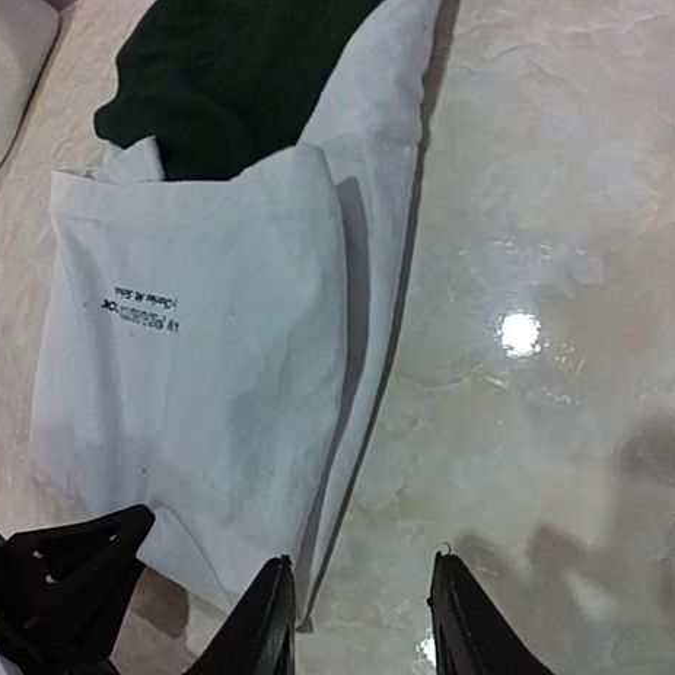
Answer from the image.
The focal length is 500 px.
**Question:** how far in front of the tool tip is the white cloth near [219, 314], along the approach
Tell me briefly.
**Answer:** Around 5.4 in forward.

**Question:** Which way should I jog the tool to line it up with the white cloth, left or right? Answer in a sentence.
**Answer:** That's left.

